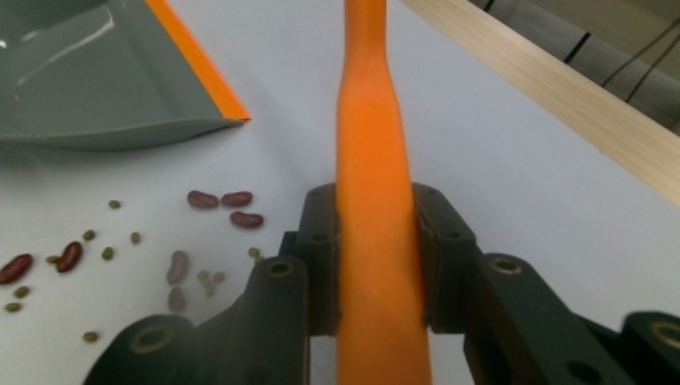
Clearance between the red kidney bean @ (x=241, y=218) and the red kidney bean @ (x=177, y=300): 0.039 m
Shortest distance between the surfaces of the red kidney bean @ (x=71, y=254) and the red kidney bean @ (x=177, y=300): 0.047 m
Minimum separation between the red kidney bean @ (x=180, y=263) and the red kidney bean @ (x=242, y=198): 0.032 m
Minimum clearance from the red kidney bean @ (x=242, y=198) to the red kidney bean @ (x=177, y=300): 0.047 m
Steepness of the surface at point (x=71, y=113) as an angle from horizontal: 3°
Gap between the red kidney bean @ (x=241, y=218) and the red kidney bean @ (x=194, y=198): 0.011 m
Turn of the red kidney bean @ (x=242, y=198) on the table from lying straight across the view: 2°
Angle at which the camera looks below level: 56°
